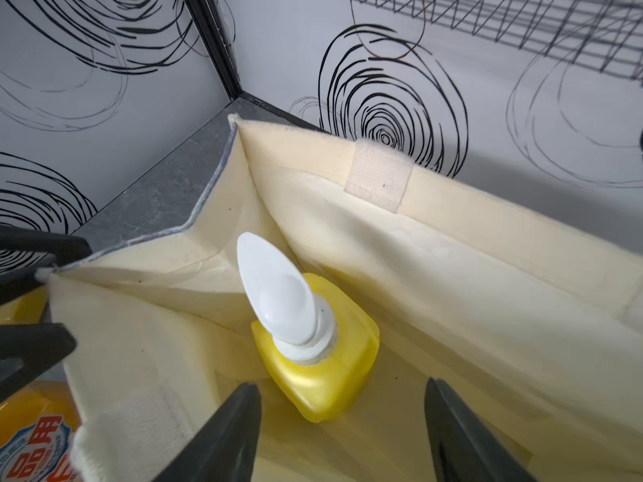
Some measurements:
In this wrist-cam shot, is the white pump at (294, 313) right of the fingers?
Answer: no
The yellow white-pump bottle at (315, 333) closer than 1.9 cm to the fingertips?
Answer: no
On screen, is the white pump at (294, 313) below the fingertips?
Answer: No.
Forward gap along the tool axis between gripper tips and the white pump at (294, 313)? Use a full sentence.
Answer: To be level with the white pump at (294, 313), the gripper must still advance 1.0 in.
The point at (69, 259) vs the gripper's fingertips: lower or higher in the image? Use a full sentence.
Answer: The point at (69, 259) is higher in the image.
